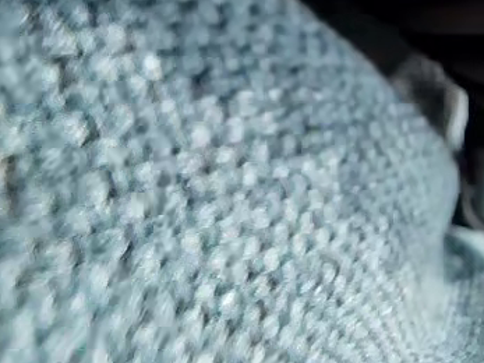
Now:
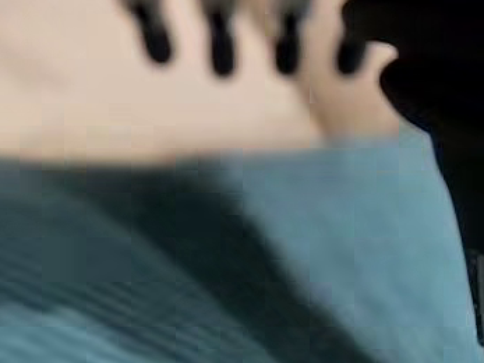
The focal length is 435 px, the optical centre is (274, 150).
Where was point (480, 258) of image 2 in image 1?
on the gripper
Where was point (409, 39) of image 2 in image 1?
on the gripper
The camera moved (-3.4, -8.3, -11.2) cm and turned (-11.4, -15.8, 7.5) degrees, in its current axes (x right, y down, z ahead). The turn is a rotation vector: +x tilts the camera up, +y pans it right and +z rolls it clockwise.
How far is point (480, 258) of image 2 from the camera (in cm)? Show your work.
In image 1: it moves with the camera, so can't triangulate
Depth by eye ≈ 8.8 cm
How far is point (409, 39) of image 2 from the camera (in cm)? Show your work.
In image 1: it moves with the camera, so can't triangulate
Depth by eye ≈ 7.3 cm
